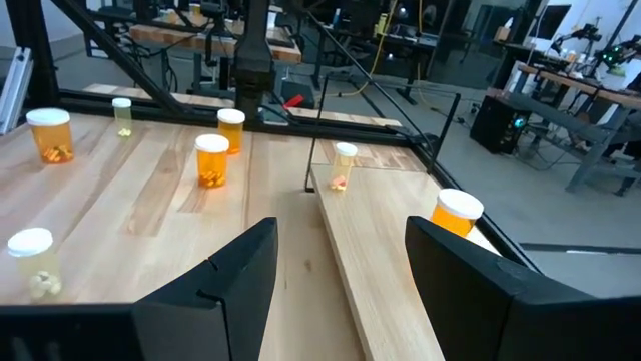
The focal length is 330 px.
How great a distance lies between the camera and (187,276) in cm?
6.6

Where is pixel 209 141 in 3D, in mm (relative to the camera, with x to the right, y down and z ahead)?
(-153, -50, 454)

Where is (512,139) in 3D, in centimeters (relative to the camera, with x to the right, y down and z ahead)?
(199.8, -39.2, 333.9)

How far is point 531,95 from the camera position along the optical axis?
341.0 cm

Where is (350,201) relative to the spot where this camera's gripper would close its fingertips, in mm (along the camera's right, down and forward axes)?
(29, 11, 312)

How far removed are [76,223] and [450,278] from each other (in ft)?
1.372

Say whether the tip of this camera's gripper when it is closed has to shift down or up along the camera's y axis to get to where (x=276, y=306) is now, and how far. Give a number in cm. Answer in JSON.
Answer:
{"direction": "down", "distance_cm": 10.6}

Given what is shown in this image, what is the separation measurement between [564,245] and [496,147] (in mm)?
1484

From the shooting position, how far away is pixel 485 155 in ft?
11.038

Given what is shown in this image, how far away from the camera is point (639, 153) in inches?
116.74

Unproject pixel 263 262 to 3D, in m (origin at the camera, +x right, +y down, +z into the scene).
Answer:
(-0.014, 0.022, 0.084)

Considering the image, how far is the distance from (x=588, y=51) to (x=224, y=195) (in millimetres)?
3880

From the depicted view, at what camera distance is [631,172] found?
9.596 feet

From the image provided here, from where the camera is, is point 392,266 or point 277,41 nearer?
point 392,266

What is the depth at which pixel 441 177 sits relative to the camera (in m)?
0.604

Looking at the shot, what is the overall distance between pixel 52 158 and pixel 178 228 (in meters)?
0.232

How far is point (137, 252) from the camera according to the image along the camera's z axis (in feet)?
1.125

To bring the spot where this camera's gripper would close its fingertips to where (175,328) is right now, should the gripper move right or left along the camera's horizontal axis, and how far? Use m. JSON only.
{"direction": "left", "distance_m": 0.029}

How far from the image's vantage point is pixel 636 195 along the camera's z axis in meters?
3.106

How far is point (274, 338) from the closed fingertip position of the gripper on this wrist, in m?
0.220

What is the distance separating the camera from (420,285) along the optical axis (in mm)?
95

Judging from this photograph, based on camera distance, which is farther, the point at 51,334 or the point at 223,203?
the point at 223,203

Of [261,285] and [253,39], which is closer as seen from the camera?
[261,285]

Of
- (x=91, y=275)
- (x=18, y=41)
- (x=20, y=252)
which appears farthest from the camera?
(x=18, y=41)

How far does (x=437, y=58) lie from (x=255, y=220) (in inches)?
194.51

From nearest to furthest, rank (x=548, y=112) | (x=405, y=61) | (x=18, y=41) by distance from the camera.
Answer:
(x=18, y=41) → (x=548, y=112) → (x=405, y=61)

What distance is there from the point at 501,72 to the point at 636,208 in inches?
83.03
